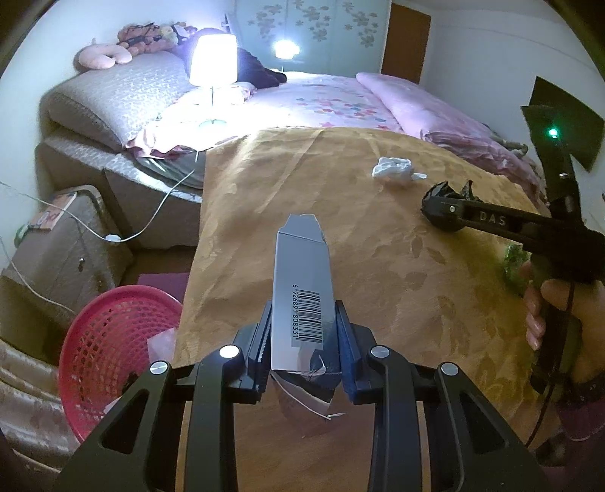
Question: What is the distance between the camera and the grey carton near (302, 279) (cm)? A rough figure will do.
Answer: I'd estimate 11 centimetres.

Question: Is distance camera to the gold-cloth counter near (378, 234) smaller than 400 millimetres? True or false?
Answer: True

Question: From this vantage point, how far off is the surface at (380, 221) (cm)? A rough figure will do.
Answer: 21 centimetres or so.

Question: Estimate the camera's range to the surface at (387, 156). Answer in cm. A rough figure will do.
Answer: Around 30 centimetres.

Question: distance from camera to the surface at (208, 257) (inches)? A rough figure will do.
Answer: It's roughly 7 inches from the lens.

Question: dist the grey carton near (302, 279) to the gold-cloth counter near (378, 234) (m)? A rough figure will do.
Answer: About 0.11 metres.

